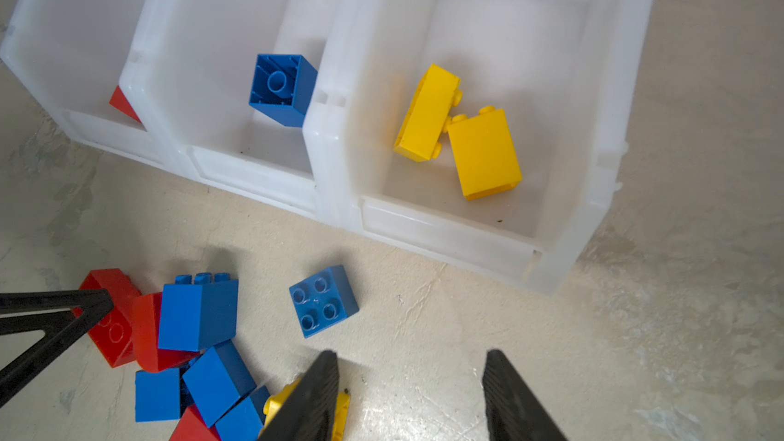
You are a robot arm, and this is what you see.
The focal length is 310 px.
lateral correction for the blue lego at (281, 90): left: 7.9 cm
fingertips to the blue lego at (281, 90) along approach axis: 14.0 cm
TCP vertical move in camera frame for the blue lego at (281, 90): up
